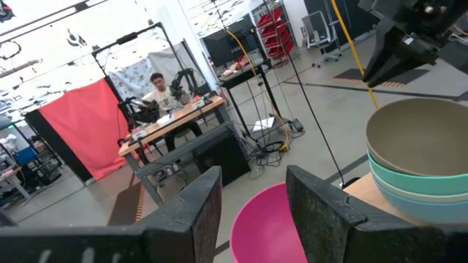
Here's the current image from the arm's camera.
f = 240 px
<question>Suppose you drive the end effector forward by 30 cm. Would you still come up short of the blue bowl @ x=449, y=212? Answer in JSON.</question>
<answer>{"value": false}</answer>
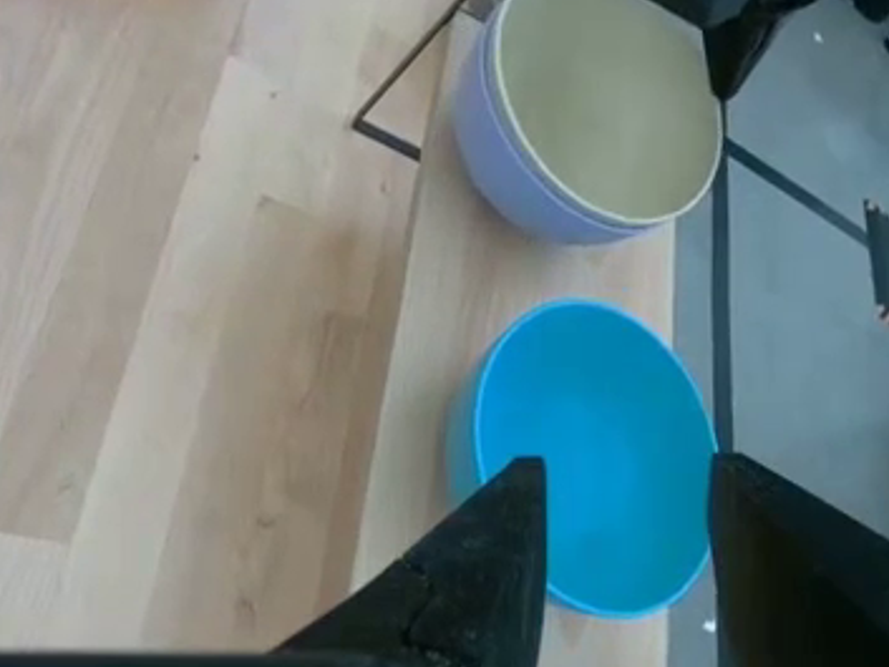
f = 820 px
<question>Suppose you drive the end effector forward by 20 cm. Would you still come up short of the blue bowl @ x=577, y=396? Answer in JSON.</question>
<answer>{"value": true}</answer>
